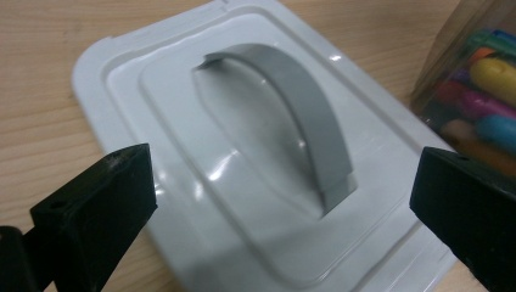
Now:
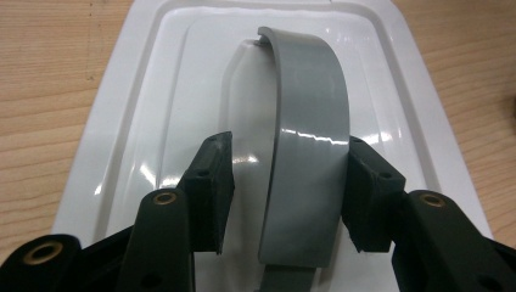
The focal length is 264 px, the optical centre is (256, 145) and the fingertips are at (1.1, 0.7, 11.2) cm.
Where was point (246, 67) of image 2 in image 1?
[206, 87]
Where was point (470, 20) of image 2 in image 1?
[383, 33]
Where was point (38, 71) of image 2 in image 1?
[23, 93]
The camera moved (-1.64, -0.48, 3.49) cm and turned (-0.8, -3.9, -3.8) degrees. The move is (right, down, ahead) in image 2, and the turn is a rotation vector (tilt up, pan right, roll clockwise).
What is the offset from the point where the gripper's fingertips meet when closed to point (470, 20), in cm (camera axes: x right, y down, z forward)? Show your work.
Match in image 1: (383, 33)
Lens distortion: small
Without the rotation = (383, 33) rotated by (0.8, 3.9, 3.8) degrees = (414, 34)
Shift in x = 414 - 470 = -56 px
Pixels from centre = 414 - 256 = 158 px
Depth = (focal length · move right - pixels from centre · move ahead) / shift = (264 · (-1.64) - 158 · 3.49) / (-56) = (-432.96 - 551.42) / (-56) = -984.38 / (-56) = 17.6 cm
Right of the camera ≈ 14.4 cm
Down from the camera ≈ -8.5 cm
From the fingertips = (right, down, depth) - fingertips = (14.4, -8.5, 17.6) - (1.1, 0.7, 11.2) = (13.3, -9.2, 6.4) cm
Between the fingers? no
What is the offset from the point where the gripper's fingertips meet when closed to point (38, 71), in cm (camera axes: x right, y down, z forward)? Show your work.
Match in image 1: (23, 93)
Lens distortion: small
Without the rotation = (23, 93) rotated by (0.8, 3.9, 3.8) degrees = (56, 78)
Shift in x = 56 - 38 = 18 px
Pixels from centre = 56 - 256 = -200 px
Depth = (focal length · move right - pixels from centre · move ahead) / shift = (264 · (-1.64) - (-200) · 3.49) / 18 = (-432.96 - (-698)) / 18 = 265.04 / 18 = 14.7 cm
Right of the camera ≈ -12.3 cm
Down from the camera ≈ -4.2 cm
From the fingertips = (right, down, depth) - fingertips = (-12.3, -4.2, 14.7) - (1.1, 0.7, 11.2) = (-13.4, -4.9, 3.5) cm
Between the fingers? no
